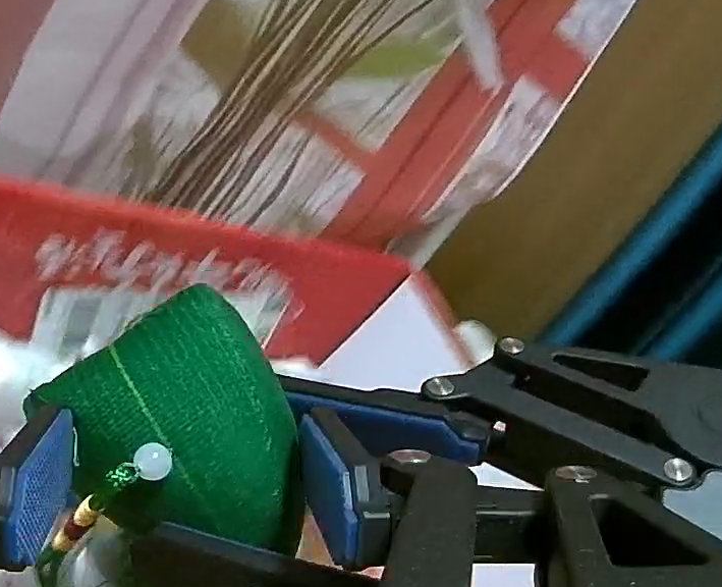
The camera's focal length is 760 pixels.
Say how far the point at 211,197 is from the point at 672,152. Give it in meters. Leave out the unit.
0.488
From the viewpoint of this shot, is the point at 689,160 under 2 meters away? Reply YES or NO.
YES
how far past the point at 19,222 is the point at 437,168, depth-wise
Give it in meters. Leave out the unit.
0.313
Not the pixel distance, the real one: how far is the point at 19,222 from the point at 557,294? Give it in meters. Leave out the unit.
0.676
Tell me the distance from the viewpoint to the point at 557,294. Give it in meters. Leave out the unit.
0.846
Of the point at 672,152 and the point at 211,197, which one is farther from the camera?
point at 672,152
